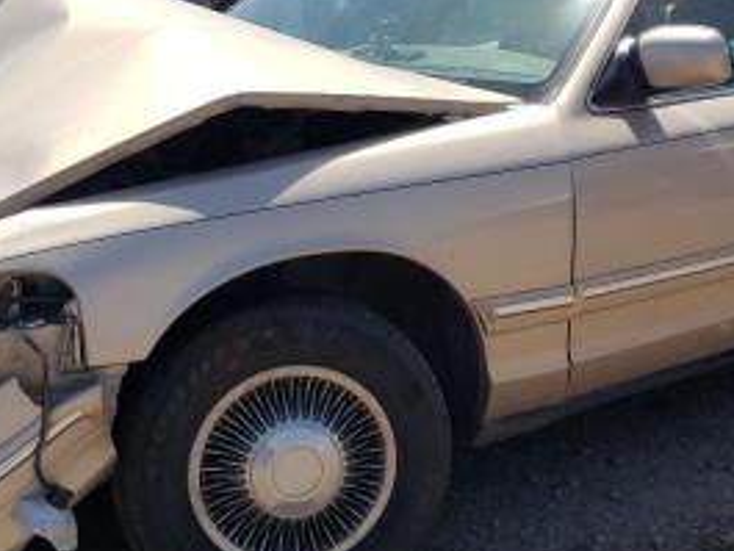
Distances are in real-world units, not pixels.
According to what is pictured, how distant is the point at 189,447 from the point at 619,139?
1.36 metres

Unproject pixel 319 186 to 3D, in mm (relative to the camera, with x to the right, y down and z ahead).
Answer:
(-104, -199, 3014)

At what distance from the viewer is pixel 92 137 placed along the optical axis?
294 cm

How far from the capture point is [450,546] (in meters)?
3.50

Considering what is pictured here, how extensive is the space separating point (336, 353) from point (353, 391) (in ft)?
0.38

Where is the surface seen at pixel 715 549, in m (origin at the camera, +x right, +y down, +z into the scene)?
(0.91, 0.72, 3.46)

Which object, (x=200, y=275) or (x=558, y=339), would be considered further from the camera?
(x=558, y=339)

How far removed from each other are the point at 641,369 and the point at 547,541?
21.6 inches

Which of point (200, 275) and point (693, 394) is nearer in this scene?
point (200, 275)

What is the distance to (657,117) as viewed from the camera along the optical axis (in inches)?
139

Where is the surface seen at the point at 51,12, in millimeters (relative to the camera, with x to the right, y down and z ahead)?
(-826, -691, 3564)

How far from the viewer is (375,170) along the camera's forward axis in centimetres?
309

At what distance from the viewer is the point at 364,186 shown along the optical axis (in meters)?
3.06

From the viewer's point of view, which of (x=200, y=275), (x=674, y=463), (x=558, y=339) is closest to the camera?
(x=200, y=275)

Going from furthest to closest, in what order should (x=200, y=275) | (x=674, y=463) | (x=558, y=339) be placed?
1. (x=674, y=463)
2. (x=558, y=339)
3. (x=200, y=275)

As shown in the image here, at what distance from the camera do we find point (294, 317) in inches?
117

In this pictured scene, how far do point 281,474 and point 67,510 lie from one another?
1.58 feet

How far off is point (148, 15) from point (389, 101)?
0.67 meters

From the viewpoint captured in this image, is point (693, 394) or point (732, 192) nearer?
point (732, 192)

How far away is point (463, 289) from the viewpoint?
3205 mm

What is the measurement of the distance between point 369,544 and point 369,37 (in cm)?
155

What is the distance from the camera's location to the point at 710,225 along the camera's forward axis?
3666mm

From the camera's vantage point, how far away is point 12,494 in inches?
108
